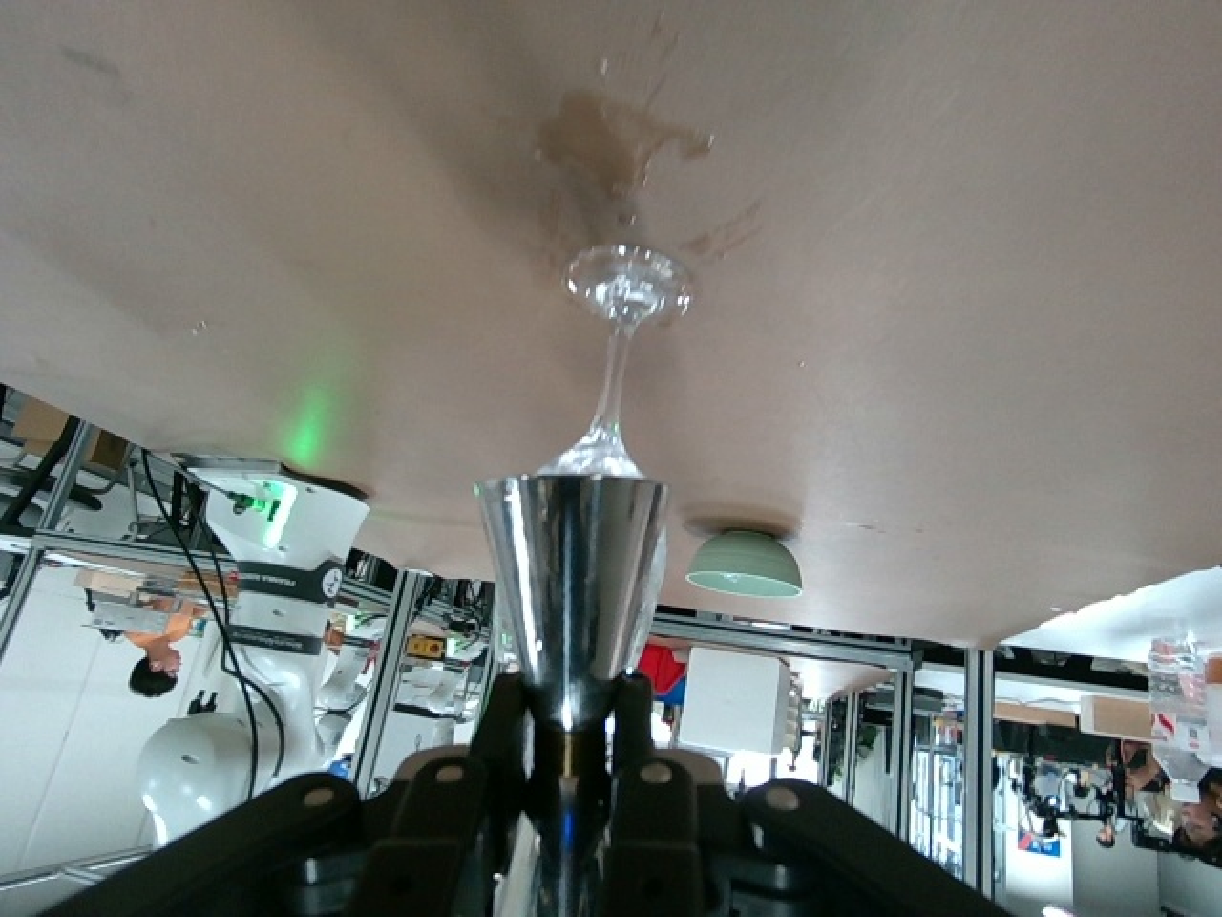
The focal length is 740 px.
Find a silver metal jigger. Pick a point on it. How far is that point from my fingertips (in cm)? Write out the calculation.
Where the fingertips would meet: pixel (570, 746), depth ≈ 16.4 cm
Silver metal jigger: pixel (569, 535), depth ≈ 14.4 cm
Ahead = object depth - fingertip depth = 14.4 - 16.4 = -2.0 cm
Right of the fingertips ≈ 0.1 cm
Down from the fingertips ≈ -4.9 cm
Total distance = sqrt(ahead^2 + right^2 + down^2) = sqrt((-2.0)^2 + 0.1^2 + (-4.9)^2) = 5.3 cm
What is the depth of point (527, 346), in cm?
47.4
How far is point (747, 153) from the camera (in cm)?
28.3
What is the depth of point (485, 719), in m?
0.140
